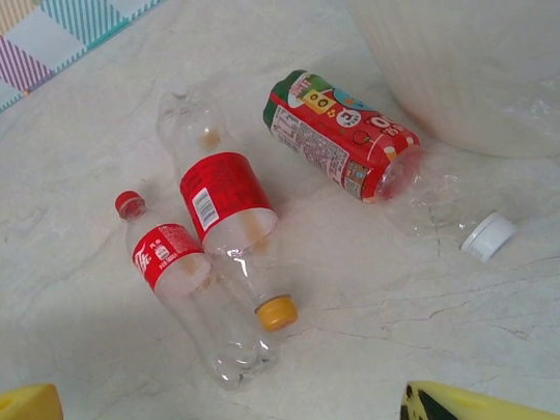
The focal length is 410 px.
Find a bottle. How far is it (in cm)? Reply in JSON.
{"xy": [183, 277], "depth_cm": 37.3}
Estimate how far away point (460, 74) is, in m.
0.202
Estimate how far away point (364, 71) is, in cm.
36.9
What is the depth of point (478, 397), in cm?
8.0
